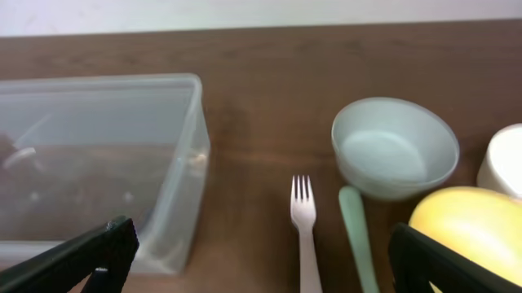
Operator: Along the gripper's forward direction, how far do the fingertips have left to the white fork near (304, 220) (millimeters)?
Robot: Something like 139 mm.
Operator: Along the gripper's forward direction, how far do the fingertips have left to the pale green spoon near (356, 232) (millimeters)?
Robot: Something like 126 mm.
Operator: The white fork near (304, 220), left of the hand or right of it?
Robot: That's right.
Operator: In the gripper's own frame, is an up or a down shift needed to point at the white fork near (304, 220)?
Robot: For pointing at the white fork near (304, 220), the required vertical shift in the end effector's frame is down.
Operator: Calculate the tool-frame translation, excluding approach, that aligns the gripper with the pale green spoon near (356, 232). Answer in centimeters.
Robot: It's 9.4 cm to the right and 11.1 cm down in the gripper's frame.
